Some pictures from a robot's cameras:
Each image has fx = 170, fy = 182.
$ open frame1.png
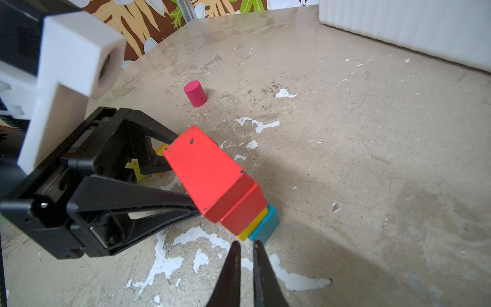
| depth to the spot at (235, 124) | 250 mm |
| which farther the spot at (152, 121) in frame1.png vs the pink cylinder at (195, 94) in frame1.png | the pink cylinder at (195, 94) in frame1.png |
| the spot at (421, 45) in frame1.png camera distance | 217 mm |
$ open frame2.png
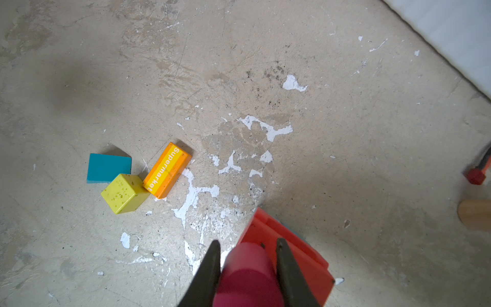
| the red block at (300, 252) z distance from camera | 111 mm |
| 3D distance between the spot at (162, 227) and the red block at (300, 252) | 165 mm |
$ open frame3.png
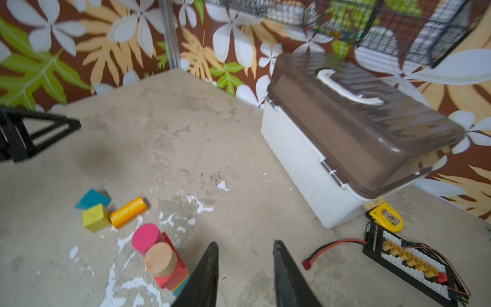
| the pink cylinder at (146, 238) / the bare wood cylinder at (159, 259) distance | 34 mm |
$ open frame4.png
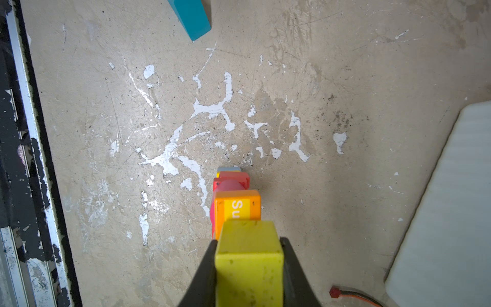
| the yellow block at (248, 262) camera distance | 72 mm |
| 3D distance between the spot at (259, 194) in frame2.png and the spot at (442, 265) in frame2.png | 199 mm |
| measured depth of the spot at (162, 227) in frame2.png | 205 mm |
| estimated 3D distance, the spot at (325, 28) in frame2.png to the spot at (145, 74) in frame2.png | 259 mm |
